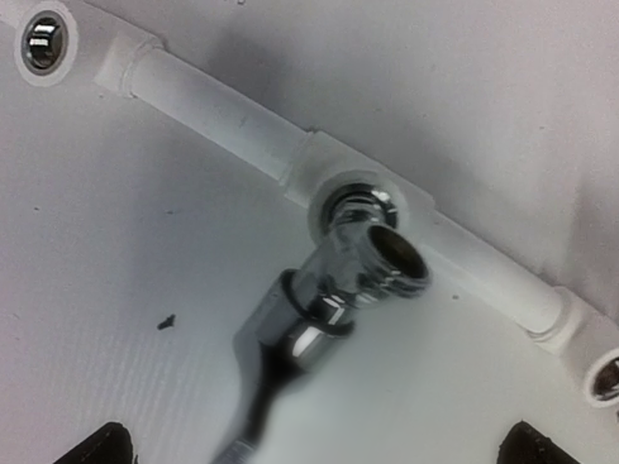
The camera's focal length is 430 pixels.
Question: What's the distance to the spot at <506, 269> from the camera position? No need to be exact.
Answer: 190 millimeters.

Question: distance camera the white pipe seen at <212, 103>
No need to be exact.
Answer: 177 millimeters.

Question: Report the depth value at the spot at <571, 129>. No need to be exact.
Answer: 220 millimeters.

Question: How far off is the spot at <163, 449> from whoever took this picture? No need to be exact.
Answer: 198 millimeters.

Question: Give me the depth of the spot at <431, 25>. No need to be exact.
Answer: 214 millimeters.

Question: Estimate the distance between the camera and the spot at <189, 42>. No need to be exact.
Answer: 203 millimeters.

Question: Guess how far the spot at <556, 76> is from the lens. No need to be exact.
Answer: 220 millimeters.

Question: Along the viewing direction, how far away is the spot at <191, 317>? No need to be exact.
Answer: 201 millimeters.

